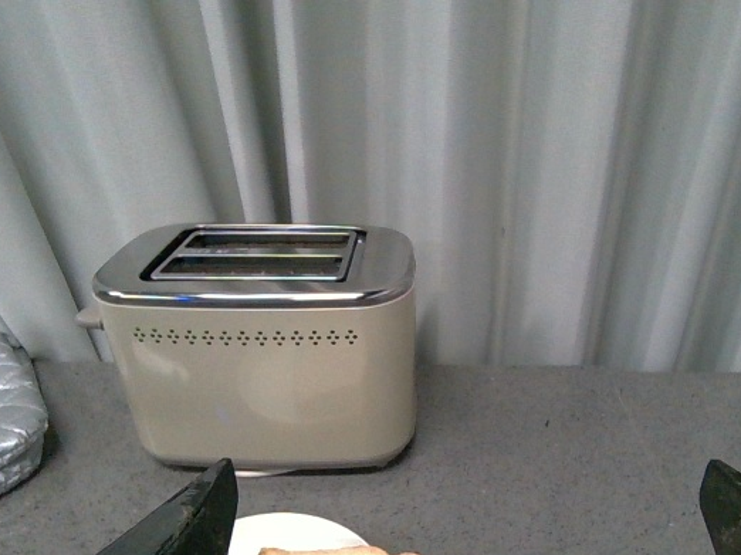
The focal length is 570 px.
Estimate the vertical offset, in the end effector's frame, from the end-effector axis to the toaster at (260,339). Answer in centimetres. Down by 13.7 cm
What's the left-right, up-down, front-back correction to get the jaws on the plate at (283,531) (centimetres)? Left by 10.8 cm, down by 27.2 cm and forward by 23.0 cm
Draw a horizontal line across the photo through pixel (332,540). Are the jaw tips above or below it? Above
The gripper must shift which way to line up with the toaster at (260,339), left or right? Left
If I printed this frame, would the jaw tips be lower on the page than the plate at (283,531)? No
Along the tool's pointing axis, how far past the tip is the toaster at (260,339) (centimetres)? 29.2 cm
